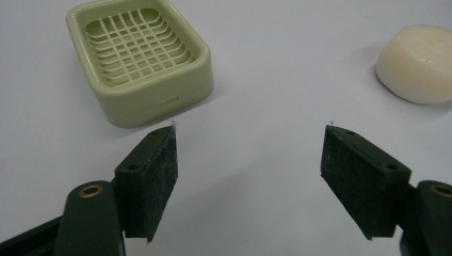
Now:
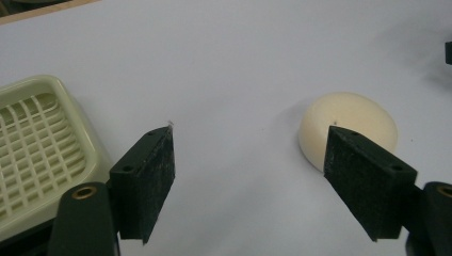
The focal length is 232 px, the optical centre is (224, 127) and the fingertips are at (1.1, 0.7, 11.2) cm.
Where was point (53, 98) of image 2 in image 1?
[156, 13]
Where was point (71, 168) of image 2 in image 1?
[177, 61]
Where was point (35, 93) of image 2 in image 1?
[141, 7]
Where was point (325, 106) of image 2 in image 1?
[410, 35]
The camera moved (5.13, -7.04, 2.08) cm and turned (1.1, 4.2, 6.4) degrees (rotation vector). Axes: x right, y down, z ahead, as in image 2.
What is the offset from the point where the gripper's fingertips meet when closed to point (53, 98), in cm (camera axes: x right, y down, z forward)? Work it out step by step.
Same point in image 1: (156, 13)
Lens distortion: small
Corrected for the turn = (156, 13) rotated by (-1.1, -4.2, -6.4) degrees = (125, 25)
Shift in y = 25 − 98 = -73 px
Pixels from centre = 25 − 127 = -102 px
Depth = (focal length × move down − pixels from centre × move ahead) ÷ shift = (232 × (-7.04) − (-102) × 2.08) ÷ (-73) = (-1633.28 − (-212.16)) ÷ (-73) = -1421.12 ÷ (-73) = 19.5 cm
Right of the camera ≈ -14.6 cm
Down from the camera ≈ -2.5 cm
From the fingertips = (right, down, depth) − fingertips = (-14.6, -2.5, 19.5) − (1.1, 0.7, 11.2) = (-15.7, -3.2, 8.3) cm
Is that point where the fingertips would close? no
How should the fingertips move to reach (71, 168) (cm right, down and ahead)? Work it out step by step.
Same point in image 1: (177, 61)
Lens distortion: small
Corrected for the turn = (177, 61) rotated by (-1.1, -4.2, -6.4) degrees = (152, 71)
Shift in y = 71 − 168 = -97 px
Pixels from centre = 71 − 127 = -56 px
Depth = (focal length × move down − pixels from centre × move ahead) ÷ shift = (232 × (-7.04) − (-56) × 2.08) ÷ (-97) = (-1633.28 − (-116.48)) ÷ (-97) = -1516.8 ÷ (-97) = 15.6 cm
Right of the camera = (x − centre x) × depth ÷ focal length = (71 − 224) × 15.6 ÷ 232 = -10.3 cm
Down from the camera = (y − centre y) × depth ÷ focal length = (168 − 127) × 15.6 ÷ 232 = 2.8 cm
From the fingertips = (right, down, depth) − fingertips = (-10.3, 2.8, 15.6) − (1.1, 0.7, 11.2) = (-11.4, 2.1, 4.4) cm
Is that point where the fingertips would close? no
